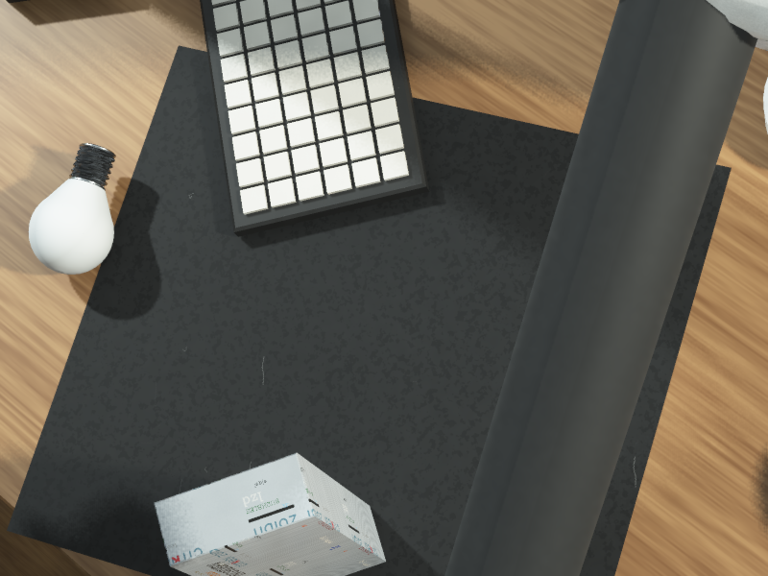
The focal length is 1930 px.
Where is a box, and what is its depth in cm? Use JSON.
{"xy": [270, 525], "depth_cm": 103.1}
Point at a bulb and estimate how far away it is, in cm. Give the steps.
Pixel: (76, 216)
Edges: (70, 274), (73, 163)
Size in the image = sqrt((73 - 70)**2 + (274 - 163)**2) = 111 px
Real size ~ 7.5 cm
Distance from the camera = focal length * real size / size in the image = 1930 * 7.5 / 111 = 130.4 cm
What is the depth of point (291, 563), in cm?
111.4
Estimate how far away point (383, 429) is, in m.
1.21
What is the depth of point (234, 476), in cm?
104.3
